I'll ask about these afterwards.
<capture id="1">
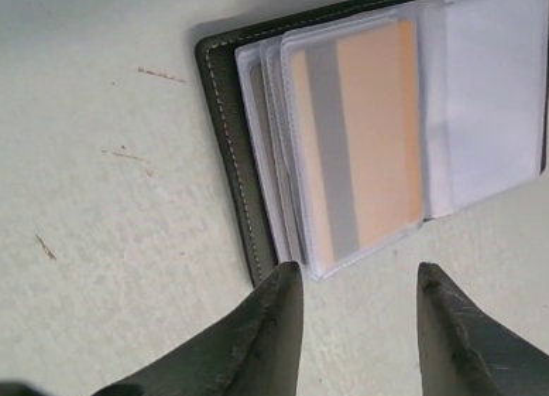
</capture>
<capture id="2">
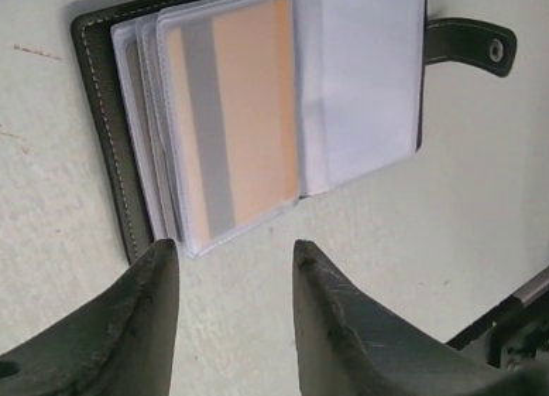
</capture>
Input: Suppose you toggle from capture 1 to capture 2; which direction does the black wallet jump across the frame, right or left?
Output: left
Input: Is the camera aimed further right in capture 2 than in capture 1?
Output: yes
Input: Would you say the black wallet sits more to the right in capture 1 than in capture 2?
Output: yes
